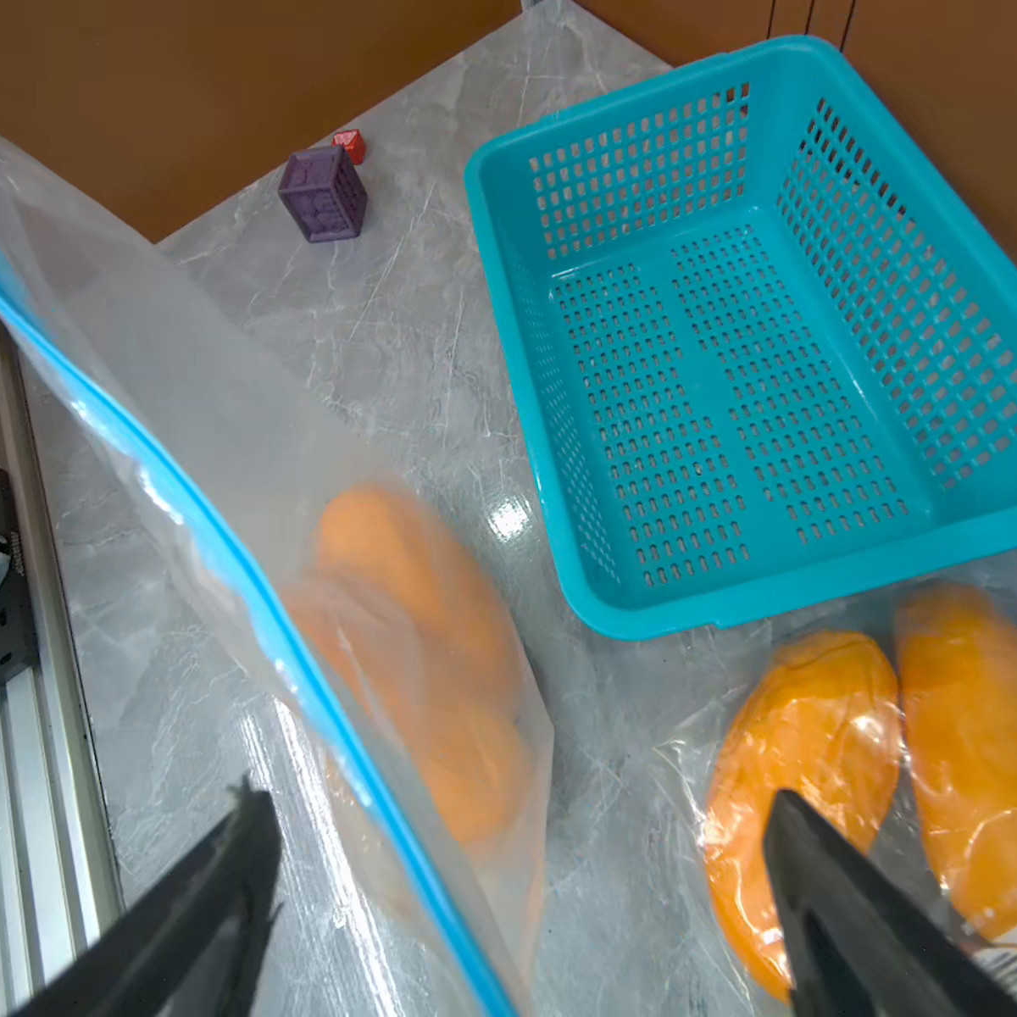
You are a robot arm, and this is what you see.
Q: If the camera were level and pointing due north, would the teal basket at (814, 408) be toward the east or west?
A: east
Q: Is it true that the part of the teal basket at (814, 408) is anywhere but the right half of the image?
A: no
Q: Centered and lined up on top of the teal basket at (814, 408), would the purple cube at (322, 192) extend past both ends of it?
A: no
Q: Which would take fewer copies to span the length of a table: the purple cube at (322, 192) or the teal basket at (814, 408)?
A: the teal basket
